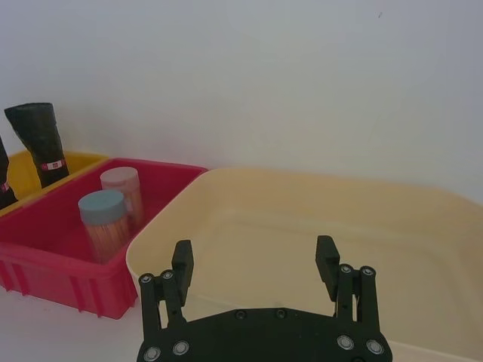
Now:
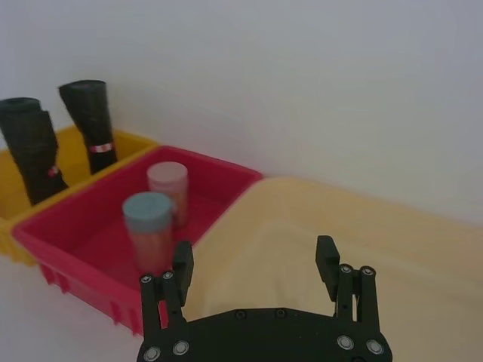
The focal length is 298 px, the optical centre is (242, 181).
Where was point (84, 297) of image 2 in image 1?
[46, 292]
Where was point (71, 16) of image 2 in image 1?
[10, 47]
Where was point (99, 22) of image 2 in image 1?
[40, 50]
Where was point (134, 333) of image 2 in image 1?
[100, 316]
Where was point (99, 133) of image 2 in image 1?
[49, 150]
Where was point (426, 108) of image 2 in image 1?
[326, 89]
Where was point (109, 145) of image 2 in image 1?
[60, 162]
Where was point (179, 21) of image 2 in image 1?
[116, 43]
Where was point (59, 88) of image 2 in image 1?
[5, 110]
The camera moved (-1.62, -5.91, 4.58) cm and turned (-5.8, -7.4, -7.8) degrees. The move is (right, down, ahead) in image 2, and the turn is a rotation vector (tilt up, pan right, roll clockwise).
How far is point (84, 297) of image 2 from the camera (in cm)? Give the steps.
In image 1: (46, 292)
Lens distortion: small
Corrected for the turn = (46, 292) rotated by (5.8, 7.4, 7.8) degrees = (92, 230)
Parallax in y = 230 - 297 = -67 px
Pixels from centre = 230 - 181 = 49 px
Depth = (focal length * move down - pixels from centre * move ahead) / parallax = (298 * (-5.91) - 49 * 4.58) / (-67) = (-1761.18 - 224.42) / (-67) = -1985.6 / (-67) = 29.6 cm
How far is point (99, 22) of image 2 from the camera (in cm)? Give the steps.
In image 1: (40, 50)
Lens distortion: small
Corrected for the turn = (40, 50) rotated by (5.8, 7.4, 7.8) degrees = (104, 0)
Parallax in y = 0 - 22 = -22 px
Pixels from centre = 0 - 181 = -181 px
Depth = (focal length * move down - pixels from centre * move ahead) / parallax = (298 * (-5.91) - (-181) * 4.58) / (-22) = (-1761.18 - (-828.98)) / (-22) = -932.2 / (-22) = 42.4 cm
